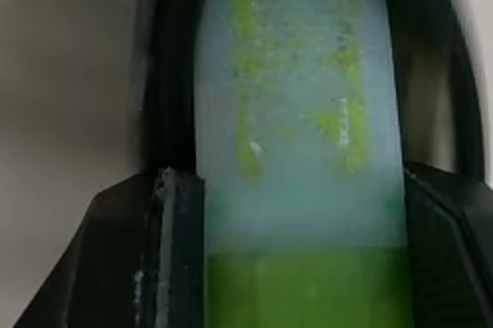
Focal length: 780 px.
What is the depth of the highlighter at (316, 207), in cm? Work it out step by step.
Real size ≈ 2.2 cm
Opposite edges: (205, 213), (403, 204)
Size in the image = √((403 − 205)² + (213 − 204)²) = 198 px
Depth = focal length × real size ÷ size in the image = 780 × 2.2 ÷ 198 = 8.7 cm
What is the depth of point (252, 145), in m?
0.089
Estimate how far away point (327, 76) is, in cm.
9.0
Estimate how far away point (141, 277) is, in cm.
7.3
